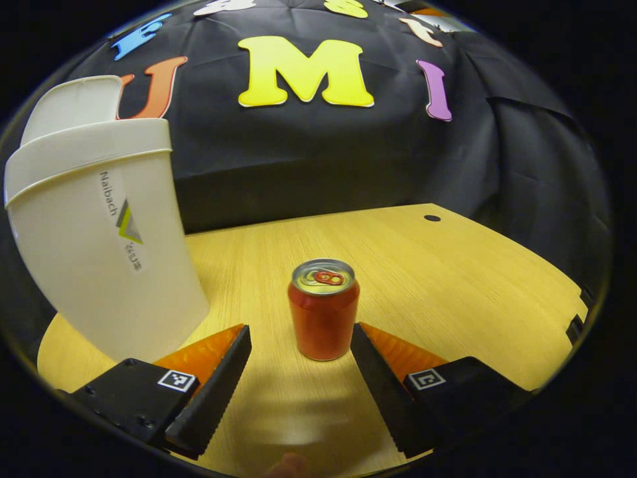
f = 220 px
> Could you estimate how far the spot at [257, 95] is from the camera? [cm] No need to be exact.
38
> Could you figure out which of the spot at [310, 356] and the spot at [196, 294] is farther away?
spot at [196, 294]
> What's the depth of the spot at [173, 153] in this frame? [cm] No need to be exact.
38
> What is the distance between the camera and the spot at [483, 205]? [cm] No need to be exact.
62
